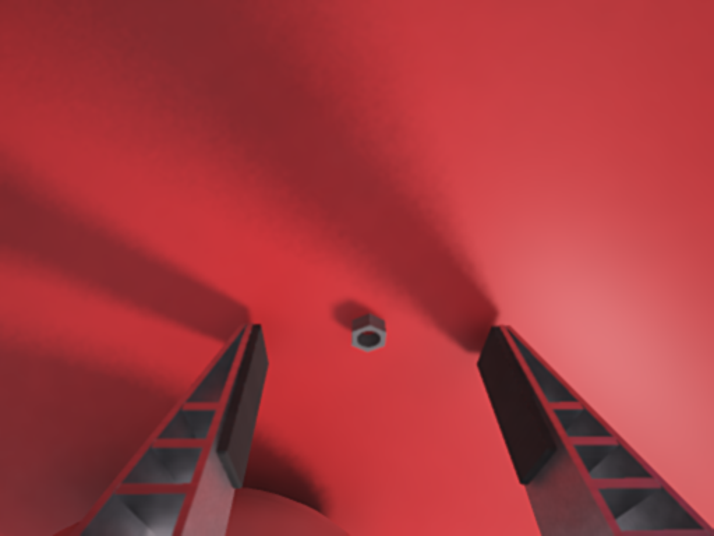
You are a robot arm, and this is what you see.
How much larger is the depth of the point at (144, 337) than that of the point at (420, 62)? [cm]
4.1 cm

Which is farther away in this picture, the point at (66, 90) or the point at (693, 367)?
The point at (693, 367)

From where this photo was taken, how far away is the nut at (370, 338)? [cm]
10.2 cm

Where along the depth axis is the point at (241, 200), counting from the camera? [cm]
7.7 cm

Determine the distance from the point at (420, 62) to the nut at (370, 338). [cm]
7.1 cm

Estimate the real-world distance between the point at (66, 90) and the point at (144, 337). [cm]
6.7 cm

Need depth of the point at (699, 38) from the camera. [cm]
6.0 cm

